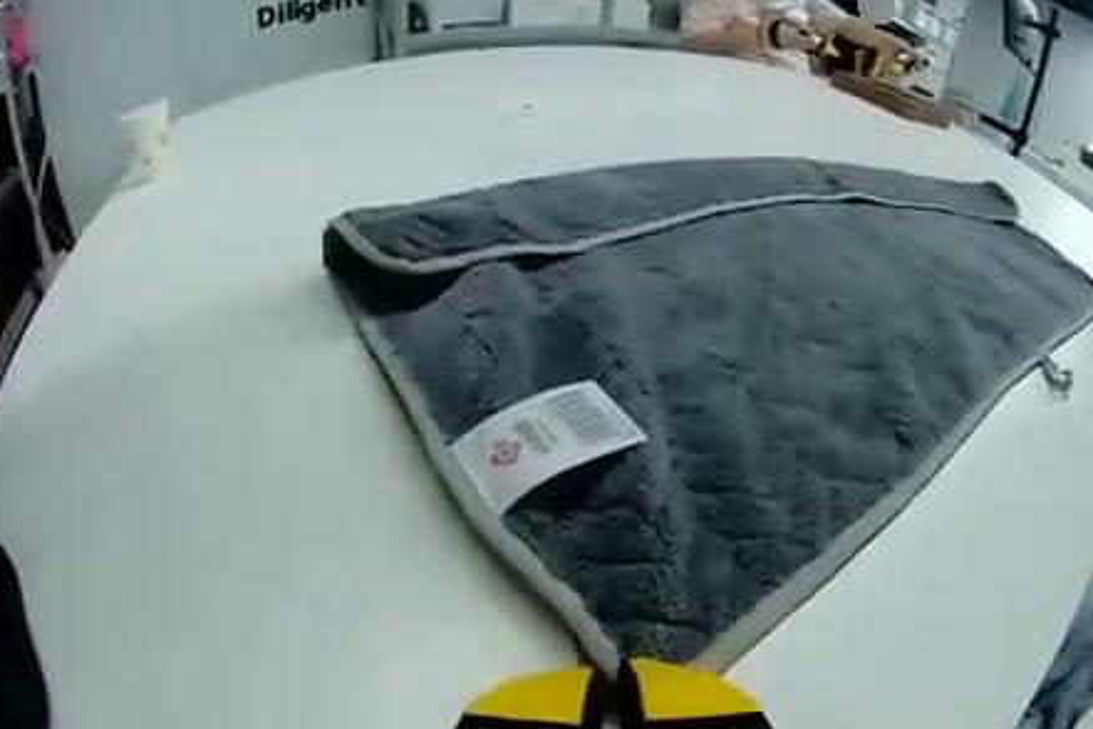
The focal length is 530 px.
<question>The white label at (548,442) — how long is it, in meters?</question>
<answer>0.051</answer>
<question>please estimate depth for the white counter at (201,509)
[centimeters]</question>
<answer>13.9</answer>
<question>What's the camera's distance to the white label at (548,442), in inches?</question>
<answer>6.0</answer>
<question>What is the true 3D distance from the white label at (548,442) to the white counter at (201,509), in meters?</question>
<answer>0.125</answer>
